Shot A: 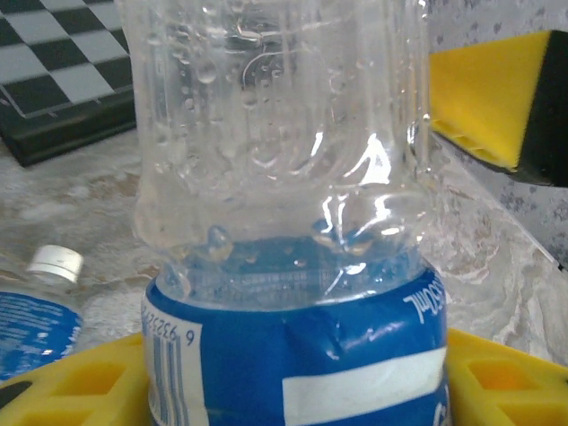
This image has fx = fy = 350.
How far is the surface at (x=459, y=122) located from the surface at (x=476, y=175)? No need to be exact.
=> 48 centimetres.
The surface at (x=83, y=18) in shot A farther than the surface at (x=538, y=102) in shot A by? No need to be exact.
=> 23 centimetres.
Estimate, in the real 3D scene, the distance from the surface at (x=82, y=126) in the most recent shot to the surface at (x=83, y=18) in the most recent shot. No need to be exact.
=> 14 centimetres.
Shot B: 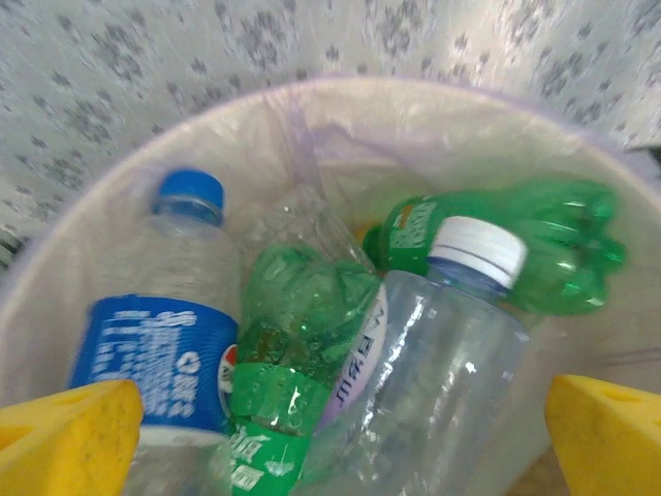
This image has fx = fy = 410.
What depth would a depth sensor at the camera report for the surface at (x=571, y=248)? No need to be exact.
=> 16 centimetres.
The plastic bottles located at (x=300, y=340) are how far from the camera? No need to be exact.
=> 17 centimetres.
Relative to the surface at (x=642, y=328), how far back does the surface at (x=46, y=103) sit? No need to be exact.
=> 18 centimetres.
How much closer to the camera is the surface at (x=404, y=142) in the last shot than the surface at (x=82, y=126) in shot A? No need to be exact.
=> 10 centimetres.
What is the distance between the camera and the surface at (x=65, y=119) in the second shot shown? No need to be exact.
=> 37 centimetres.
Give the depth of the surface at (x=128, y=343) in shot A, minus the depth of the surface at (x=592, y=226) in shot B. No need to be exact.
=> -8 centimetres.
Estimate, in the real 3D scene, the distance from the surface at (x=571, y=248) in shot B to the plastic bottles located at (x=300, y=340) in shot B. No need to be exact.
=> 12 centimetres.
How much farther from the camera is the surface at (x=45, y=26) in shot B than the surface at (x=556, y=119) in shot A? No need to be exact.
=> 16 centimetres.
